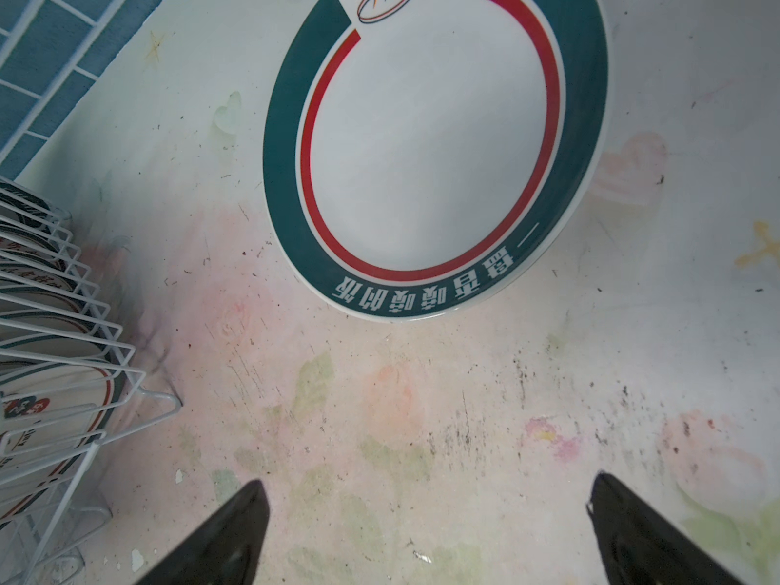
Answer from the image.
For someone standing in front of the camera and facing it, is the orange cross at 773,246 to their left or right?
Left

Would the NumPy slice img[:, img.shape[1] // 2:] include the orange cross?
Yes

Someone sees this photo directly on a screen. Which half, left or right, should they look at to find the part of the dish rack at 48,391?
Left

